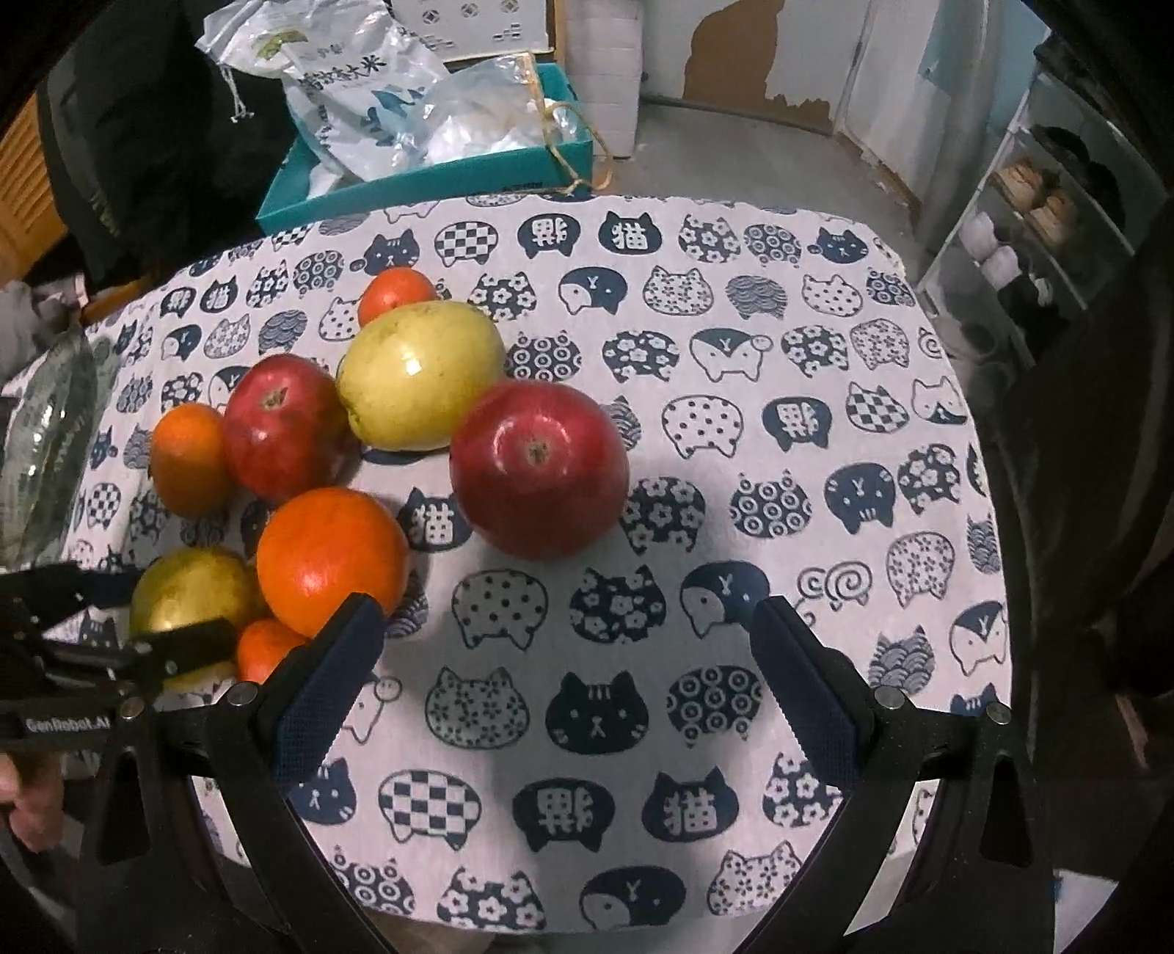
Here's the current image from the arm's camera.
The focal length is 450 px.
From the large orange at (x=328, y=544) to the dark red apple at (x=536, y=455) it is 3.3 inches.
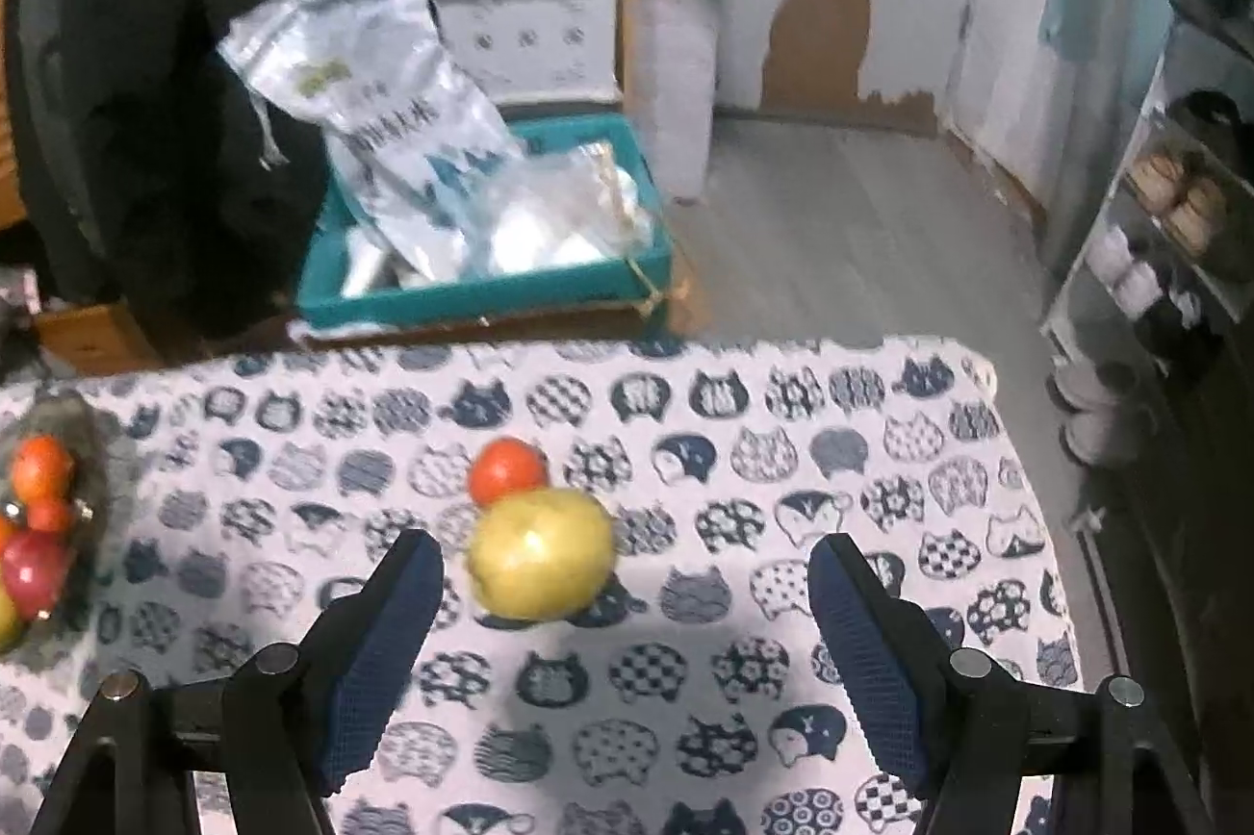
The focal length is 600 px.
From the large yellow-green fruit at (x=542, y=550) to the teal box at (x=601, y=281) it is 11.7 inches.
